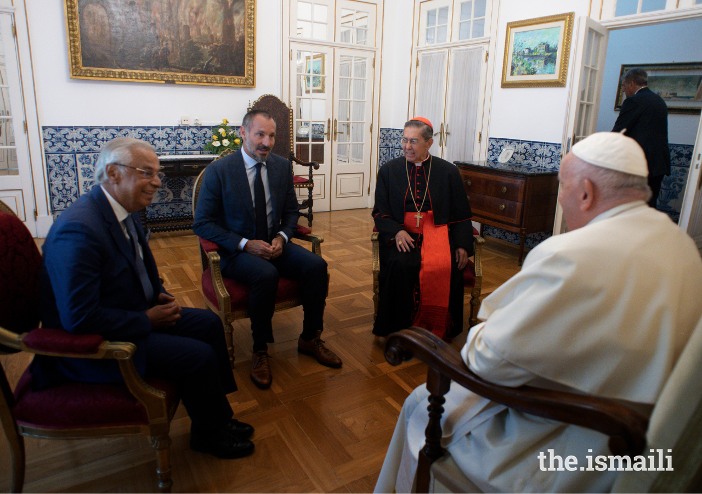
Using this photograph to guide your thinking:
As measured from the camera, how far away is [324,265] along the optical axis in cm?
280

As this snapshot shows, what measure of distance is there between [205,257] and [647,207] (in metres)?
2.44

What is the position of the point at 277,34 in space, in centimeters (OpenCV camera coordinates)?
(-97, -280, 623)

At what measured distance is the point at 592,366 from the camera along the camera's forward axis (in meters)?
1.08

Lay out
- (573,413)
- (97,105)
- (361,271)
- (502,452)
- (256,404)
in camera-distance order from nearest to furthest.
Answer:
(573,413) → (502,452) → (256,404) → (361,271) → (97,105)

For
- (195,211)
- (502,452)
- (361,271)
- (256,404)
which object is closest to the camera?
(502,452)

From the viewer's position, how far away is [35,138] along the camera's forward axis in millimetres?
5055

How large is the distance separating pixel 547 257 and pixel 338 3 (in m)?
6.49

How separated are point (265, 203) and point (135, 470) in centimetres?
158

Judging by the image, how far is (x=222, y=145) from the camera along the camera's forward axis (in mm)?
5789

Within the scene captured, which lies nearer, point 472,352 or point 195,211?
point 472,352

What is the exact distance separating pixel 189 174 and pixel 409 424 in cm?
467

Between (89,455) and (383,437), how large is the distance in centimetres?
126

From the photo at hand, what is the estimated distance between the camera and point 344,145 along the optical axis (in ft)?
23.4

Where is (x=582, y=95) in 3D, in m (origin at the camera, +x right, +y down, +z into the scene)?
(2.26, -1.47, 4.60)

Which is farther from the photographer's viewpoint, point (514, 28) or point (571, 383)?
point (514, 28)

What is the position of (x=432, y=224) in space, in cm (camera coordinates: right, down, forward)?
(55, -15, 318)

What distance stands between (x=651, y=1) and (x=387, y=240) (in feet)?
10.9

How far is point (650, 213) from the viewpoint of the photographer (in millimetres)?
1139

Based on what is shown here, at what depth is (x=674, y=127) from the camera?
588 centimetres

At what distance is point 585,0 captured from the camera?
15.0 ft

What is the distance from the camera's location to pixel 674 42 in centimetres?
595

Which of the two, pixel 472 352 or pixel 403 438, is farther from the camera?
pixel 403 438
